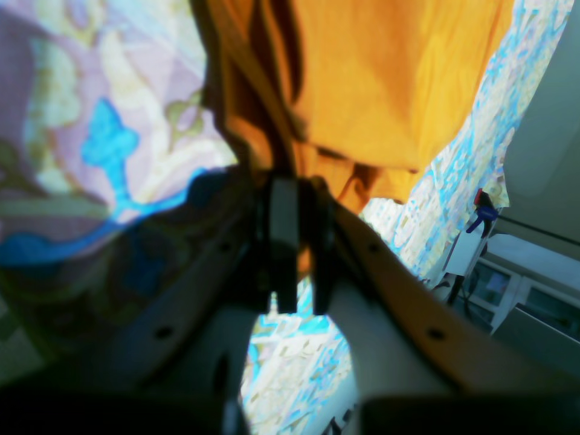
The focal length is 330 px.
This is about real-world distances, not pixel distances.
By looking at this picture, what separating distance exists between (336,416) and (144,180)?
19.47 inches

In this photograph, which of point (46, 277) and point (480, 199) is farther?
point (480, 199)

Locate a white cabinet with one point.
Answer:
(562, 315)

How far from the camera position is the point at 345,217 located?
9.6 centimetres

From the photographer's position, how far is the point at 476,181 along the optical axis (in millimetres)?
585

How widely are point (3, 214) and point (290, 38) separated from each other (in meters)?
0.079

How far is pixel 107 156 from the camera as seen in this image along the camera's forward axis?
3.02 inches

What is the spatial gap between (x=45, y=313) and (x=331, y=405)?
408 millimetres

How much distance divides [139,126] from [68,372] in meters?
0.054

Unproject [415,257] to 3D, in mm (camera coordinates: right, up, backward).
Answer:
(166, -52, -435)

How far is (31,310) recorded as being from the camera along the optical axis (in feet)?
0.277

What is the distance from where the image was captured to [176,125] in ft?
0.290

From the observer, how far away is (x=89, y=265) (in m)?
0.085

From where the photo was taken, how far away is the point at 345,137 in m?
0.119

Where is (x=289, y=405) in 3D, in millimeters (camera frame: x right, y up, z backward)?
(-1, -155, -273)

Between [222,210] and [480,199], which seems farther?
[480,199]

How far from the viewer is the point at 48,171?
0.069 metres

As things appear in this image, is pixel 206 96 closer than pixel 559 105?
Yes
